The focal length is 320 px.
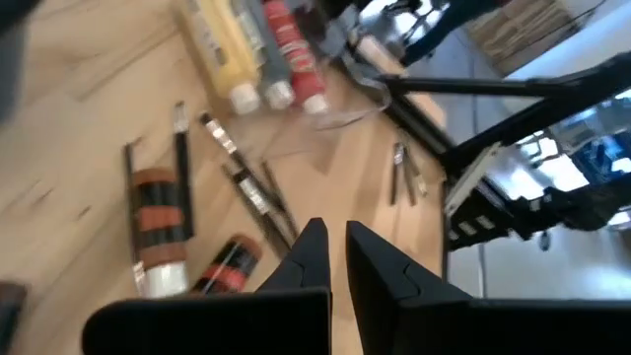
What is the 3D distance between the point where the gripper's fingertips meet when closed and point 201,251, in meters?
0.21

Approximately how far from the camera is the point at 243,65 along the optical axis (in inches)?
13.41

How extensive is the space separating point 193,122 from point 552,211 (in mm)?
695

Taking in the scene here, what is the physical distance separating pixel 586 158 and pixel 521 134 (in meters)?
4.24

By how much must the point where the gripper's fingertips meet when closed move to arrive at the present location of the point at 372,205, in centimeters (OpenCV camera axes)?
(6.6, 1.6, 33.7)

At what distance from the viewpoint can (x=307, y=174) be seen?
15.62 inches

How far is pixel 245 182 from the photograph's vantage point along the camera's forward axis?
13.08 inches

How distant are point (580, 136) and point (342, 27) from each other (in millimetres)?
4344

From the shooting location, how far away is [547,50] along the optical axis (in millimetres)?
3962

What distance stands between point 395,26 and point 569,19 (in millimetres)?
2457

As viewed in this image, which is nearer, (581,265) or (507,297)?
(507,297)

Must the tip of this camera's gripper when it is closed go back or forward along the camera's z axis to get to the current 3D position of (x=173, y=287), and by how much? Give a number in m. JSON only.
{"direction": "forward", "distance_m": 0.121}

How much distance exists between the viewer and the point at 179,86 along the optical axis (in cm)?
33.8

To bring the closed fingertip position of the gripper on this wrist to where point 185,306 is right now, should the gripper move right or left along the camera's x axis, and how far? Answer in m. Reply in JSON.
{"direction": "left", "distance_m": 0.025}

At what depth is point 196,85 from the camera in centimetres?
35.2

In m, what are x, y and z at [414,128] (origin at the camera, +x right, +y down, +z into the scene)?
(0.179, -0.096, 0.588)

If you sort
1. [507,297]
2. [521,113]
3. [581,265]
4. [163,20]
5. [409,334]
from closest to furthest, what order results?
[409,334], [163,20], [521,113], [507,297], [581,265]

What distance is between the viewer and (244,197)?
0.33 meters

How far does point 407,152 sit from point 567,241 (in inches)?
156.35

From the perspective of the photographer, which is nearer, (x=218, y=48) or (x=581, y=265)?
(x=218, y=48)

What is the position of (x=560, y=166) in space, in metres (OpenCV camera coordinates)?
(2.922, -0.173, 3.800)

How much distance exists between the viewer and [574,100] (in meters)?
0.46

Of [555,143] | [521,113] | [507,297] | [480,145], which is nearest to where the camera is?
[521,113]

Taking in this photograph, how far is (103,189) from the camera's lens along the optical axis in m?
0.25

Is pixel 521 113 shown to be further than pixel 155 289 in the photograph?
Yes

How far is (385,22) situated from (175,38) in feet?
9.61

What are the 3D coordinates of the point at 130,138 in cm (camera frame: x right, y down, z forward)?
(-16.7, -3.7, 28.3)
